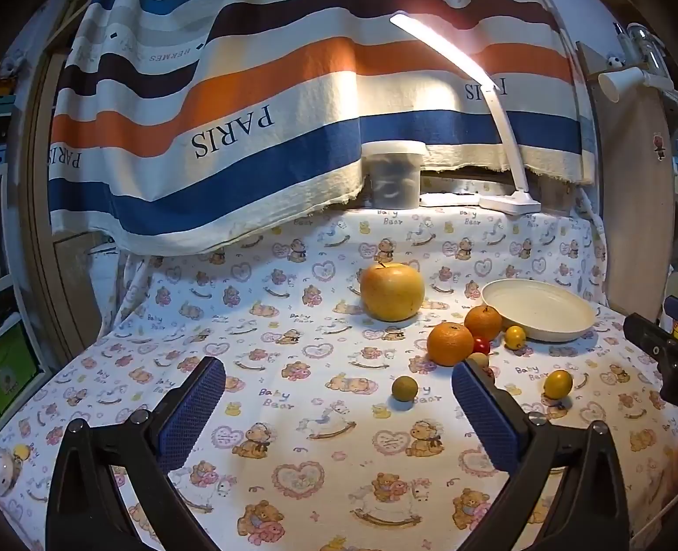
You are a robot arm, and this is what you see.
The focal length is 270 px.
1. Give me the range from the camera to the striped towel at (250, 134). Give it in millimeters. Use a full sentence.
The camera is separated from the striped towel at (250, 134) by 324 millimeters.
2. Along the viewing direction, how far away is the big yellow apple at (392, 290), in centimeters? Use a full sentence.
The range from the camera to the big yellow apple at (392, 290) is 33.1 centimeters.
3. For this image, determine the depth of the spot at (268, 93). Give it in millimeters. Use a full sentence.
The camera sees the spot at (268, 93) at a depth of 309 millimeters.
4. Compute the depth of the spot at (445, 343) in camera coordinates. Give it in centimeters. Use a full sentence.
From the viewpoint of this photo, the spot at (445, 343) is 24.6 centimeters away.
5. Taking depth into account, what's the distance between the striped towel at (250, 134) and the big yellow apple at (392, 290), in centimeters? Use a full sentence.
The distance of the striped towel at (250, 134) from the big yellow apple at (392, 290) is about 28.8 centimeters.
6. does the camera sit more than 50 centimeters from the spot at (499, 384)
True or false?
false
